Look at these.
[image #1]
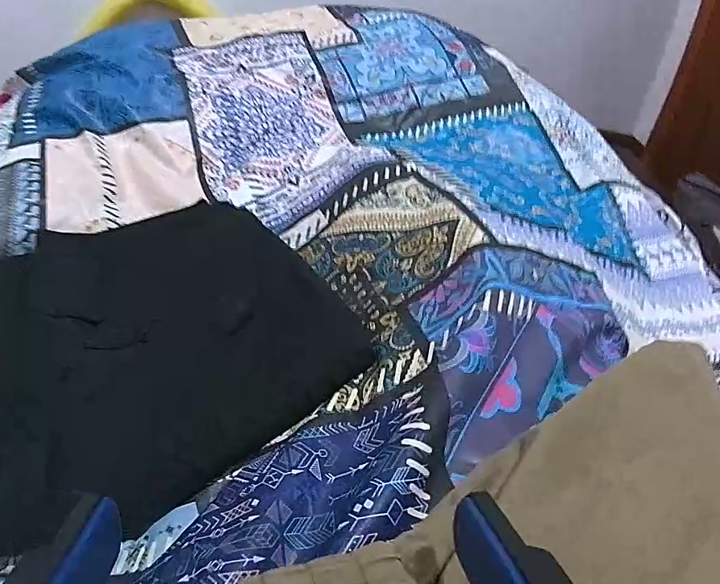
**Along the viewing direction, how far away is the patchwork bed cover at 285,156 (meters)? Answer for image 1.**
approximately 0.461 metres

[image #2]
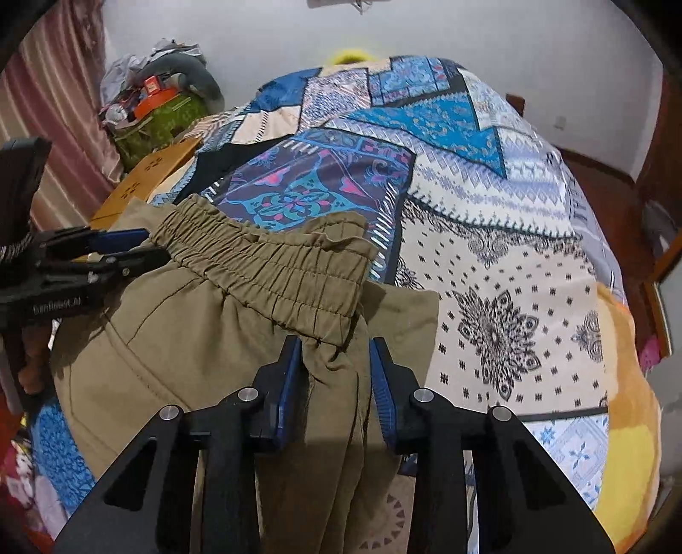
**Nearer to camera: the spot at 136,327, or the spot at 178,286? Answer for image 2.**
the spot at 136,327

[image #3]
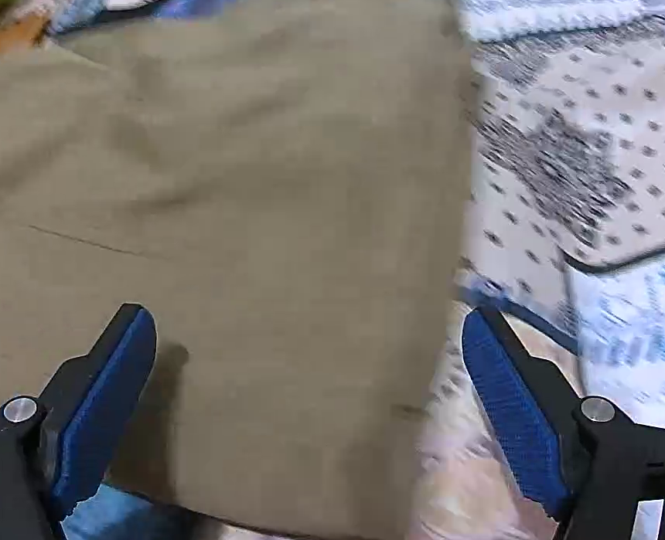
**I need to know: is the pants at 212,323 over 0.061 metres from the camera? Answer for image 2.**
yes

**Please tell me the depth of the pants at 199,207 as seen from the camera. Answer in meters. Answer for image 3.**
approximately 0.167 metres

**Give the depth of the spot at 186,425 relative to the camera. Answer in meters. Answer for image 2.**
approximately 0.062 metres

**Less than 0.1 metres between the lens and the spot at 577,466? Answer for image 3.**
yes

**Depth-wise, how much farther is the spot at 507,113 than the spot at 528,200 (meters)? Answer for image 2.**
approximately 0.058 metres

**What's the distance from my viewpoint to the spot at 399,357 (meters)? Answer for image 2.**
approximately 0.123 metres

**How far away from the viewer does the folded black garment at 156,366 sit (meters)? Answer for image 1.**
approximately 0.289 metres

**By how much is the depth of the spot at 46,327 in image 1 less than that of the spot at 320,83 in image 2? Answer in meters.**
0.252 metres

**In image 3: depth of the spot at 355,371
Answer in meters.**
approximately 0.132 metres

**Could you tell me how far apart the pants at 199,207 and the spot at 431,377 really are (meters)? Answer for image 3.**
approximately 0.099 metres

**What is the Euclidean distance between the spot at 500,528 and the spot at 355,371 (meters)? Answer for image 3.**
approximately 0.063 metres

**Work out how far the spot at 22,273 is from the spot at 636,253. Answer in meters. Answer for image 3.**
approximately 0.279 metres

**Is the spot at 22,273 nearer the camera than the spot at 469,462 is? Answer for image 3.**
no

